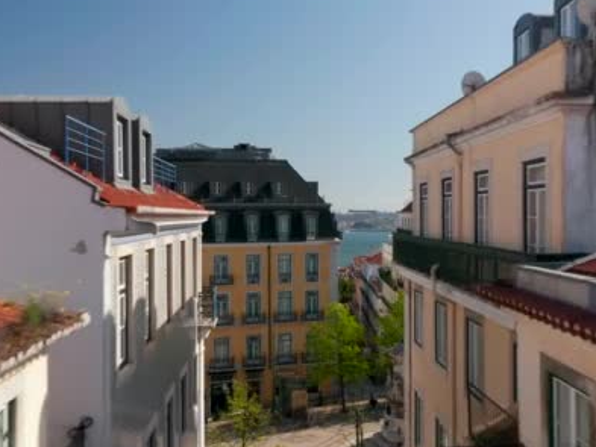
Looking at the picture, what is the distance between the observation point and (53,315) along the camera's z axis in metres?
5.62

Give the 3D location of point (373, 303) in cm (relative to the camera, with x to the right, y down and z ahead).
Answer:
(882, 932, 6549)

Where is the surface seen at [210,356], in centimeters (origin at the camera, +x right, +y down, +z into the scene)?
(-637, 973, 4178)

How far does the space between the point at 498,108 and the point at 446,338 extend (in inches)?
230

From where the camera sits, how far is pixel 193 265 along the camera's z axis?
17.5 m

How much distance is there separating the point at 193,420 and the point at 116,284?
34.4 feet

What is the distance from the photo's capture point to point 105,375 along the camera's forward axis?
8.65m

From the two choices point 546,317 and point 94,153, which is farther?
point 94,153

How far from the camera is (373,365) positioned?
41.7m

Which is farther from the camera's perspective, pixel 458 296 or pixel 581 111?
pixel 458 296

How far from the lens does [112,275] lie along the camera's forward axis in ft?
29.2

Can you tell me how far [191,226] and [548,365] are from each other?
12.0 m

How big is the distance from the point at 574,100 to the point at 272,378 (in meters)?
37.0

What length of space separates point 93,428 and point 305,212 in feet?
117

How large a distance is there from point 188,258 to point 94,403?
26.3ft

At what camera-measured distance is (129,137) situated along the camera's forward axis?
12.4 m

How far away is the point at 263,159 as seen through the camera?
4815cm

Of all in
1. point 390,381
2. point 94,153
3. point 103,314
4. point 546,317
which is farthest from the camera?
point 390,381

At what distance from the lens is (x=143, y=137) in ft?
45.6

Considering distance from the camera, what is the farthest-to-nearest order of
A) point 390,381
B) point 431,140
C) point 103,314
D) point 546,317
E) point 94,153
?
point 390,381 → point 431,140 → point 94,153 → point 103,314 → point 546,317

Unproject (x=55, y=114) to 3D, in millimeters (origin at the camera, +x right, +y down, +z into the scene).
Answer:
(-4484, -2021, 10899)

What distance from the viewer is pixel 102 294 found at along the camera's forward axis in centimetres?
840

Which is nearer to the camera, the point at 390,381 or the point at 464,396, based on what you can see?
the point at 464,396
